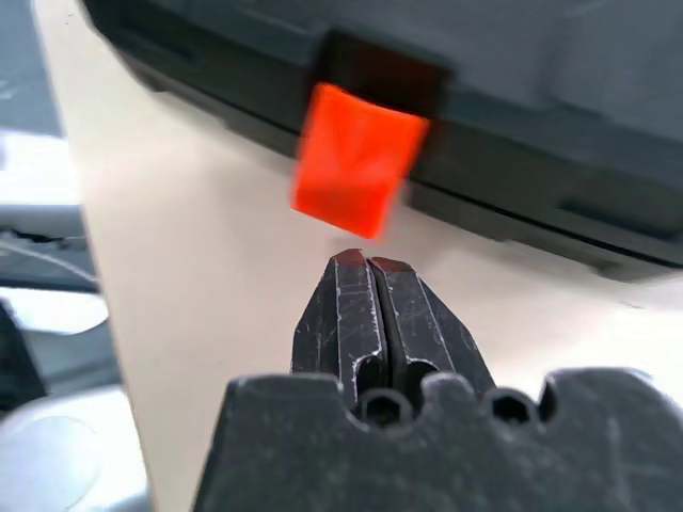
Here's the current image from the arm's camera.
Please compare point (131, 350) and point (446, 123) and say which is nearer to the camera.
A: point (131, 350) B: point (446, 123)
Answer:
B
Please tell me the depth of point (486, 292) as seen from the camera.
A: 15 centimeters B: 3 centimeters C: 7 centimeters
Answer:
A
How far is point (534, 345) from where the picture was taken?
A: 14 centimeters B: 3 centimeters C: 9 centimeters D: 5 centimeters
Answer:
A
